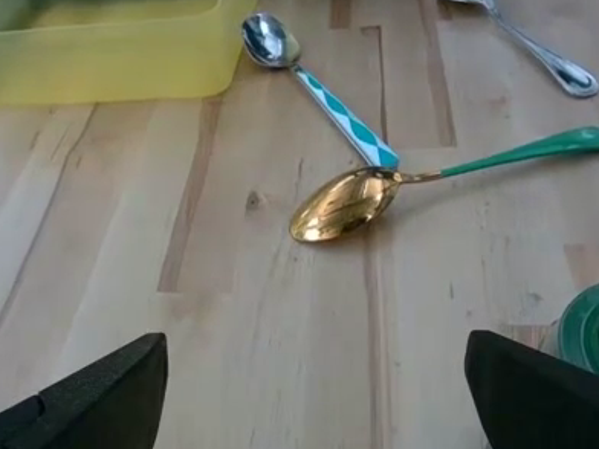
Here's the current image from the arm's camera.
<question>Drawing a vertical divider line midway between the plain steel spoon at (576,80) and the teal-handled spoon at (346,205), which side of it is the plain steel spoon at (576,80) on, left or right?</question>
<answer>Right.</answer>
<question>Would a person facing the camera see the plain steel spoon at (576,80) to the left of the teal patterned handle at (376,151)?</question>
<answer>Yes.</answer>
